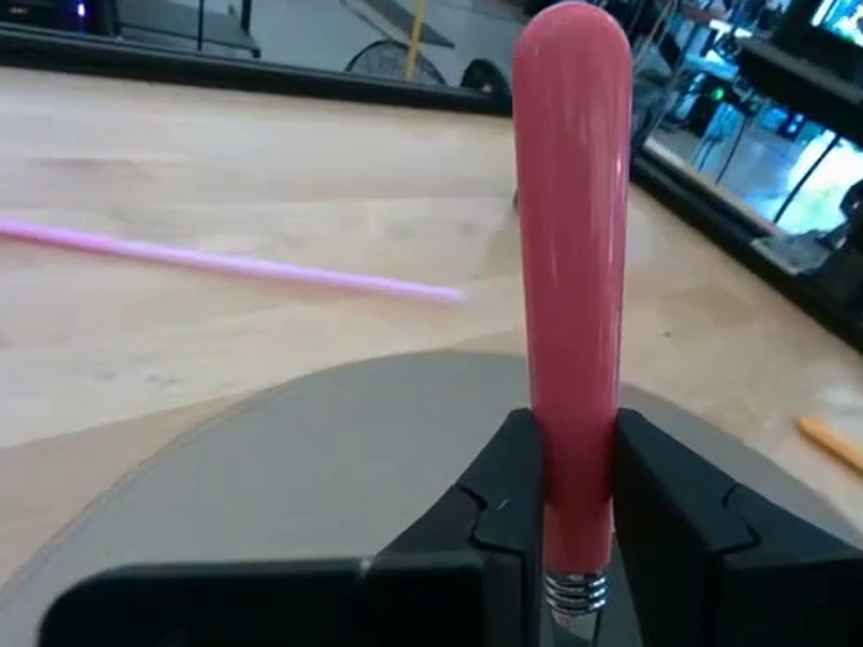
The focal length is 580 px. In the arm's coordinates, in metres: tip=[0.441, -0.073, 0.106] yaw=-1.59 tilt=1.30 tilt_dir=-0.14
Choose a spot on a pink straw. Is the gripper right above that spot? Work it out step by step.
Pink straw: pixel (63, 236)
Spot straight below the gripper: (571, 431)
Error right in the picture: about -0.181 m
Error up in the picture: about 0.157 m
Picture right, in the arm's axes = (cos(yaw), sin(yaw)) = (cos(-1.59), sin(-1.59)) = (-0.019, -1.000)
Picture up, in the arm's axes = (-sin(yaw), cos(yaw)) = (1.000, -0.019)
Move = error right * picture right + error up * picture up = -0.181 * (-0.019, -1.000) + 0.157 * (1.000, -0.019) = (0.160, 0.178) m
Goal = tip + move = (0.441, -0.073) + (0.160, 0.178) = (0.601, 0.105) m
Distance to move = sqrt(0.160^2 + 0.178^2) = 0.239 m
Lined up (within 0.02 m)? 0.239 >= 0.02, so no
